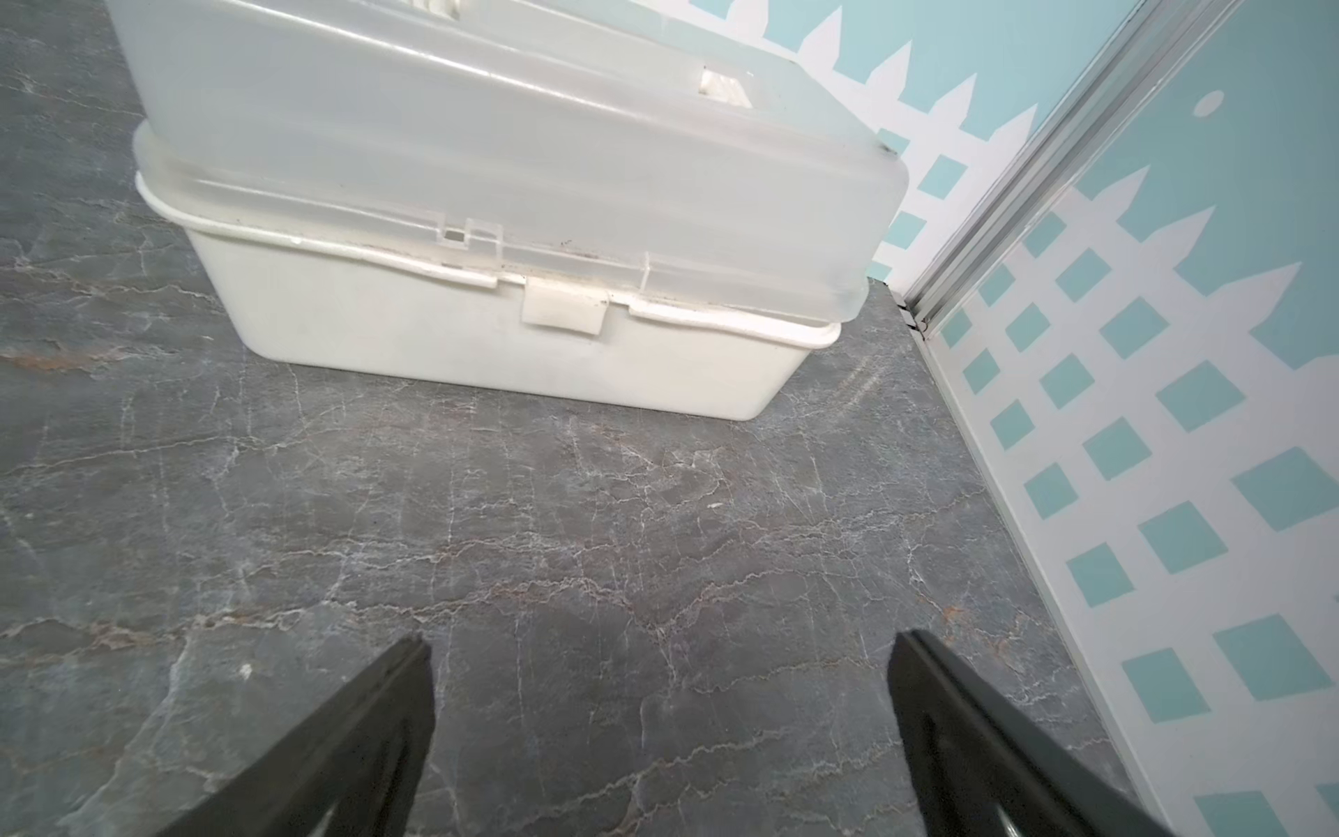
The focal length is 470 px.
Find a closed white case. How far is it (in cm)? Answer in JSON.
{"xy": [508, 341], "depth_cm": 21.0}
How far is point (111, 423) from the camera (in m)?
0.165
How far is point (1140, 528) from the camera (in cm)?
30.0
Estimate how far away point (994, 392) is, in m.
0.420
